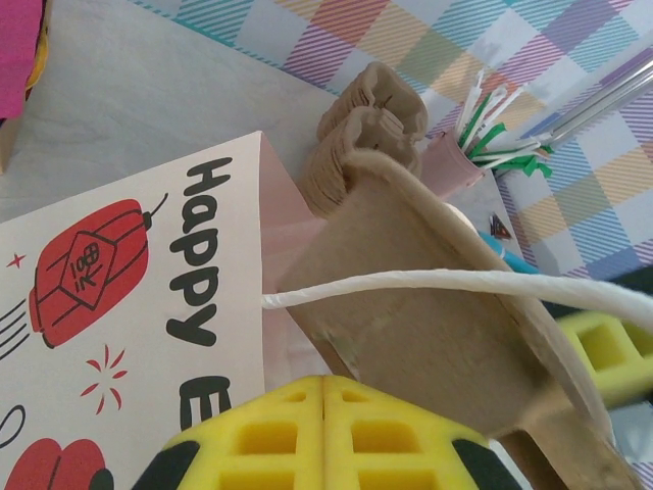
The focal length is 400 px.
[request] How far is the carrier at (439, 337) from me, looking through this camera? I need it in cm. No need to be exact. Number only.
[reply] 9
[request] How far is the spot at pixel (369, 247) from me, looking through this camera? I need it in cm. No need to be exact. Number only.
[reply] 10
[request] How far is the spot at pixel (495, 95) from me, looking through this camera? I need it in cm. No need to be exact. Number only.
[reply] 55
